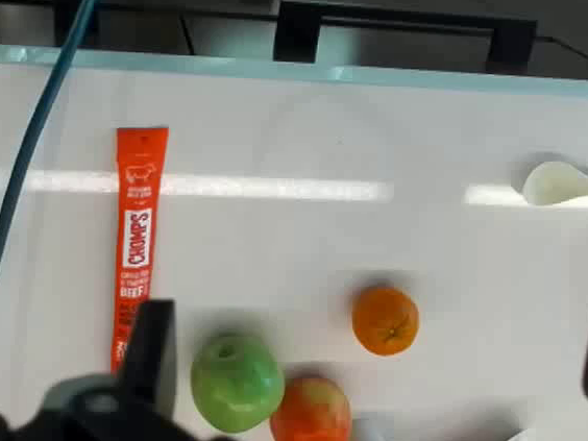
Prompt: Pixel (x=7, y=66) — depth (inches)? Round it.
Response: 19 in, roughly.

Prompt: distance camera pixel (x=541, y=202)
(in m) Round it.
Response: Close to 0.59 m.

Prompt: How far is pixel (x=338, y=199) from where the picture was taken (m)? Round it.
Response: I'd estimate 0.56 m.

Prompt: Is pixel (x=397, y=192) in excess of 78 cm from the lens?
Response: no

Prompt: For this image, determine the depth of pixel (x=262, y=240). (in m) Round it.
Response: I'd say 0.57 m.

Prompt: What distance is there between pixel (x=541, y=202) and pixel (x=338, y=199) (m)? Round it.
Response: roughly 0.15 m

